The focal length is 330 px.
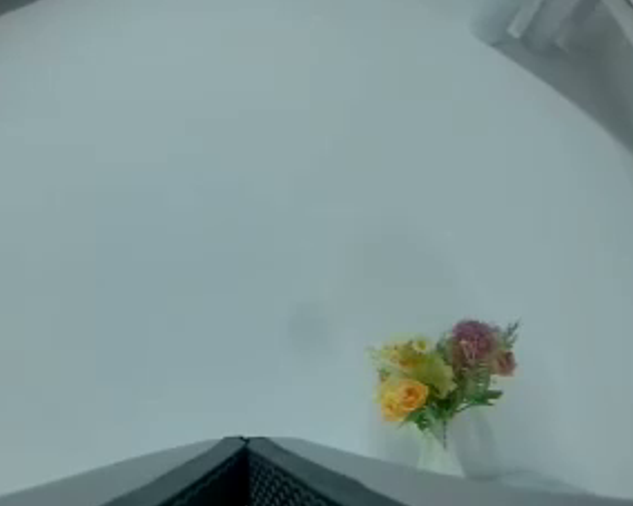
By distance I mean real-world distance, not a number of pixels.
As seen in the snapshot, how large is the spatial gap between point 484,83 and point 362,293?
0.767 metres

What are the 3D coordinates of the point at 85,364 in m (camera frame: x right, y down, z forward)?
(-0.523, 0.259, 0.630)

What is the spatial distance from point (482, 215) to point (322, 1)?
2.835 ft

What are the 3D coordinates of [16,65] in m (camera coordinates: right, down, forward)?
(-1.096, -0.760, 0.882)

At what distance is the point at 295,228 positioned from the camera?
771mm

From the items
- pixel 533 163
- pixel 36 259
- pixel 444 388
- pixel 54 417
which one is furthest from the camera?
pixel 533 163

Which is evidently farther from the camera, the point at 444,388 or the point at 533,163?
the point at 533,163

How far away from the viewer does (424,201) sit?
0.822 metres

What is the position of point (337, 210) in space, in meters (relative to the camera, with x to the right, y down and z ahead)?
(0.050, -0.099, 0.794)

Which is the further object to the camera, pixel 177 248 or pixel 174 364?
pixel 177 248

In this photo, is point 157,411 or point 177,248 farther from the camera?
point 177,248

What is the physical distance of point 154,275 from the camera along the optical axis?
70.8 centimetres

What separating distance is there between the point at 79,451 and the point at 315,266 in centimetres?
70.2

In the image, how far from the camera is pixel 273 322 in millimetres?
705

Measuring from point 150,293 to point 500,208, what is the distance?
87.8 cm

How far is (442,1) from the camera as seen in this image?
42.66 inches

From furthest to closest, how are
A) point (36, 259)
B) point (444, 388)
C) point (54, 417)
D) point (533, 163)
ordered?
point (533, 163), point (36, 259), point (54, 417), point (444, 388)

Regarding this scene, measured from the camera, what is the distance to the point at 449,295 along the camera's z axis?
0.760 metres

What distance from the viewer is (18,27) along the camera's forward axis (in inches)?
37.48

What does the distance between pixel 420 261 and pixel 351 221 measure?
0.594 ft

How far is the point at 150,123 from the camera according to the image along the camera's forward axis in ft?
2.715

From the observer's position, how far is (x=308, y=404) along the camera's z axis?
66.3 centimetres

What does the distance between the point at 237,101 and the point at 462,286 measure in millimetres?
736
